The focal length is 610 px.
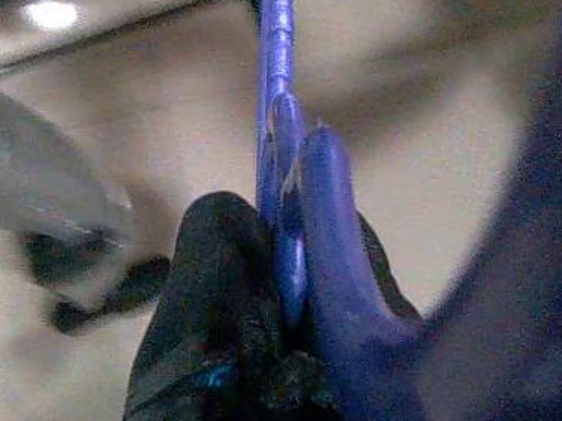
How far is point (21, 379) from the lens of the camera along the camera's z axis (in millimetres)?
820

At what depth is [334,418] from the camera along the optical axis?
0.067 m

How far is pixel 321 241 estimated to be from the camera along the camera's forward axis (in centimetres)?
7.1

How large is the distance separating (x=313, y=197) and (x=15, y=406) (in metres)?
0.866

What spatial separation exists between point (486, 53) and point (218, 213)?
0.989 meters

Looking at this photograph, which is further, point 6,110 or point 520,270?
point 6,110

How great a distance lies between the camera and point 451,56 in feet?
3.184

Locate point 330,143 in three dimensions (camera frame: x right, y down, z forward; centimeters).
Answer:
(0.6, -0.9, 7.6)

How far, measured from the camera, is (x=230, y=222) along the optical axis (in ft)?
0.250

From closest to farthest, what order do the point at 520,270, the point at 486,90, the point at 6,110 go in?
the point at 520,270 → the point at 6,110 → the point at 486,90

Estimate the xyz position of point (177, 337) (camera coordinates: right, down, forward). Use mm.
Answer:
(-11, 13, 63)

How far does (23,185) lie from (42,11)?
2.179 ft

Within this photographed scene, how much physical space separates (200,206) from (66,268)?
46.4 cm

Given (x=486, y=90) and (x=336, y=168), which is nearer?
(x=336, y=168)

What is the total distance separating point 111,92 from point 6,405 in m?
0.472

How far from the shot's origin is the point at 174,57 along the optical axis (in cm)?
92.3

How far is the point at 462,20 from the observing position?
3.274 ft

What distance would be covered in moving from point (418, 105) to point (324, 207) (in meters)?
0.898

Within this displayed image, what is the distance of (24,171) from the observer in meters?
0.388

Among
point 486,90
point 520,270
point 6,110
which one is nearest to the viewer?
point 520,270

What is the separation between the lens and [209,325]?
0.063m

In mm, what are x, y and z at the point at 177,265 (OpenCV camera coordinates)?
(-13, 7, 74)
